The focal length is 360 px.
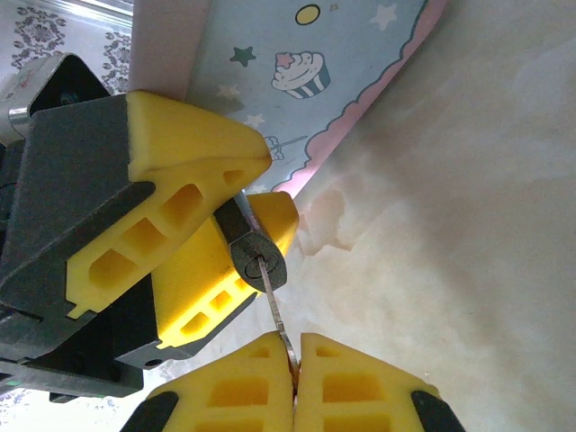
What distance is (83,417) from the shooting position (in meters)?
0.597

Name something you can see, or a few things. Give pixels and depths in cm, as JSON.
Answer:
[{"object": "bench", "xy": [468, 225], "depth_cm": 9.3}]

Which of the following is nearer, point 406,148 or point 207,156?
point 207,156

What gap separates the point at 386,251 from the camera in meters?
0.119

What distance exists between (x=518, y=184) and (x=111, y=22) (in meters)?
0.776

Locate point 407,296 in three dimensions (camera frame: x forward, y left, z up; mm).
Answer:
(110, -37, -24)

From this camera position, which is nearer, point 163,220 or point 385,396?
point 385,396

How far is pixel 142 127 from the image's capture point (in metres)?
0.085

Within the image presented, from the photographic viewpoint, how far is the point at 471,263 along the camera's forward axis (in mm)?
91

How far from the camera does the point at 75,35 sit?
0.632 meters

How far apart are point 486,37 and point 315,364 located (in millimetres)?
92

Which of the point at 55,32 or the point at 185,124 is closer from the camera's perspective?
the point at 185,124

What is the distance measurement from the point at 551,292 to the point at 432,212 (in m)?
0.036

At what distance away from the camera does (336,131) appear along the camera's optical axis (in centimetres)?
12.9

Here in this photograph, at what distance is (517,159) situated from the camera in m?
0.083

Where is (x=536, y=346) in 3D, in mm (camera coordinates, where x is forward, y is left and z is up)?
(76, -54, -28)

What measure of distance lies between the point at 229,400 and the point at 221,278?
1.86 inches

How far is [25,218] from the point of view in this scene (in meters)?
0.081
